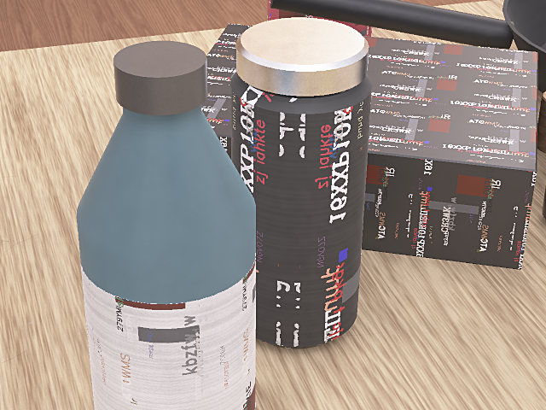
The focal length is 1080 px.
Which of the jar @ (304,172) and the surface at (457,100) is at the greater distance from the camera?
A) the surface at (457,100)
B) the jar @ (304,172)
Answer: A
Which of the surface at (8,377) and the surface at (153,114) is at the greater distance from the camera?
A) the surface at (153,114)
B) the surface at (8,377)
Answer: B
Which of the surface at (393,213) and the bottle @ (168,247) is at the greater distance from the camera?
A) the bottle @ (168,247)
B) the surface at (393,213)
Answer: B
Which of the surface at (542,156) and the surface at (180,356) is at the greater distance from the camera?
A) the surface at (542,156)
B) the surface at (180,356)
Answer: A
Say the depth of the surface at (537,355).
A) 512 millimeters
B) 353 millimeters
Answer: A
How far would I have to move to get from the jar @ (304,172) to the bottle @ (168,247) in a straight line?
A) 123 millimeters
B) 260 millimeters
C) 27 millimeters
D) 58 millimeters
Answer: A
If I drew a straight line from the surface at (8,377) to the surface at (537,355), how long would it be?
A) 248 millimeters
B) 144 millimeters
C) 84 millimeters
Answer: A
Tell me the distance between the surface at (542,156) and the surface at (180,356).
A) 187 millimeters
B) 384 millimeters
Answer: B
